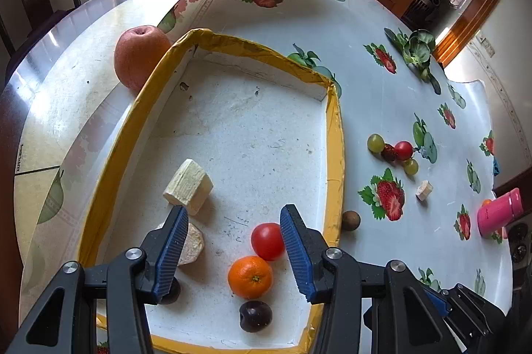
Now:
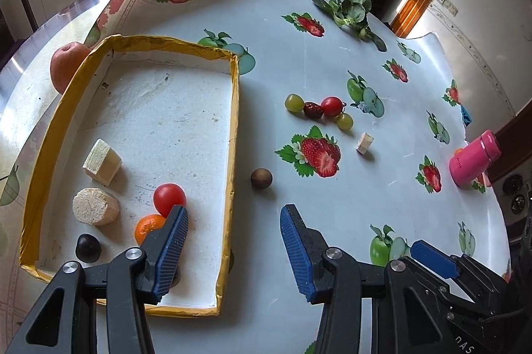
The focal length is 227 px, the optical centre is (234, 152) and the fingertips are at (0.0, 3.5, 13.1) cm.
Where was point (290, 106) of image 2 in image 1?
[372, 146]
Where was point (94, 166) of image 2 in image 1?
[184, 195]
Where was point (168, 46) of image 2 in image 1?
[264, 56]
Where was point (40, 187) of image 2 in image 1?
[103, 208]
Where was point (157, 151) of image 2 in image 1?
[249, 179]
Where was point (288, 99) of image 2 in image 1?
[372, 139]
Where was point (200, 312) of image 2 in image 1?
[289, 353]
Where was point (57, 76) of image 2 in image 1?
[126, 63]
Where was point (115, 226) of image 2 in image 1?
[198, 263]
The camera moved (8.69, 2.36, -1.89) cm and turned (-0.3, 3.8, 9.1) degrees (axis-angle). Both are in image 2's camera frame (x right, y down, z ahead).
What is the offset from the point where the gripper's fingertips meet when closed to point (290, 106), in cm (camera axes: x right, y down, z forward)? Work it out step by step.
Same point in image 1: (372, 146)
Lens distortion: too large to triangulate
Estimated depth ≈ 28.4 cm
Right of the camera ≈ 7.3 cm
Down from the camera ≈ -6.0 cm
Offset = (right, down, depth) - fingertips = (7.3, -6.0, 28.4) - (0.0, 3.5, 13.1) = (7.3, -9.5, 15.3) cm
Would closing now pinch that exact spot? no
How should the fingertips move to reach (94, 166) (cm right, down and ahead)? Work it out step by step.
Same point in image 1: (184, 195)
Lens distortion: too large to triangulate
Estimated depth ≈ 18.0 cm
Right of the camera ≈ -12.9 cm
Down from the camera ≈ 1.4 cm
Offset = (right, down, depth) - fingertips = (-12.9, 1.4, 18.0) - (0.0, 3.5, 13.1) = (-12.9, -2.1, 4.9) cm
Would closing now pinch that exact spot? no
